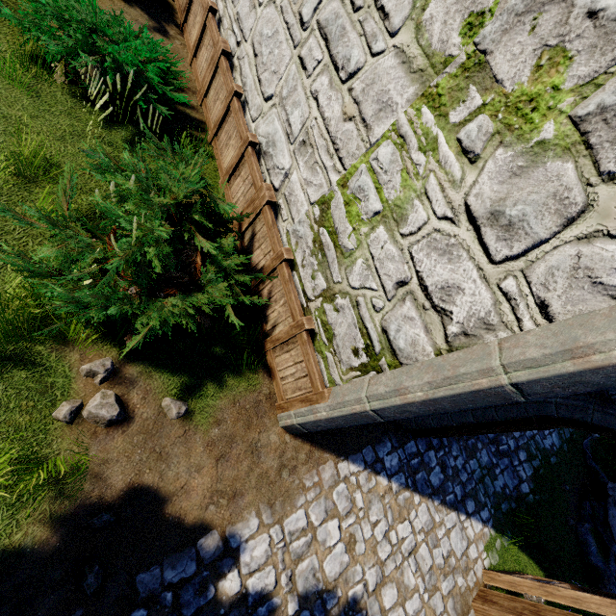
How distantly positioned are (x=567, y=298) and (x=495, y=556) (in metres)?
6.69

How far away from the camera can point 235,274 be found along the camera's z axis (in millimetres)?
4004

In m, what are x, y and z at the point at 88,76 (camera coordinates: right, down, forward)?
(-2.97, -3.13, 4.16)

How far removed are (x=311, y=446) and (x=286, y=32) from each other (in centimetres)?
588

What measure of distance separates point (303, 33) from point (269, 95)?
89 cm

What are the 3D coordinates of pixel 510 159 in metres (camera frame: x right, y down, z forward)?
(1.51, -1.11, 2.30)

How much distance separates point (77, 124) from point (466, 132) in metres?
5.02

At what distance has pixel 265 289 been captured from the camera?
4.66 m

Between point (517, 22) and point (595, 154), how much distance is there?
1162 mm

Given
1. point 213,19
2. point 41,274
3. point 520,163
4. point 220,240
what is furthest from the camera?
point 213,19

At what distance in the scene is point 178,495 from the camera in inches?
134

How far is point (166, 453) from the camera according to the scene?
3.48m

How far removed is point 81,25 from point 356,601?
847 centimetres

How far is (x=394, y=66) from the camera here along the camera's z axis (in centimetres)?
302

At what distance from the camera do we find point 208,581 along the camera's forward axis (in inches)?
129

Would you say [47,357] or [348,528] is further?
[348,528]

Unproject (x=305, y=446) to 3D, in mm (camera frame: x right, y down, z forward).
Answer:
(-36, 2041, 4551)

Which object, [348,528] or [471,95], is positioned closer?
[471,95]

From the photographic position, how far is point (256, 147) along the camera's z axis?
16.3 ft

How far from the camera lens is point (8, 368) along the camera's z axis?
9.76 ft

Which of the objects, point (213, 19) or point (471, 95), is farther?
point (213, 19)

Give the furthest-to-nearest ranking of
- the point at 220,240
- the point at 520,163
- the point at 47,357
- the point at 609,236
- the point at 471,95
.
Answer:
the point at 220,240
the point at 47,357
the point at 471,95
the point at 520,163
the point at 609,236

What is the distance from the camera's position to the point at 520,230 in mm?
2277
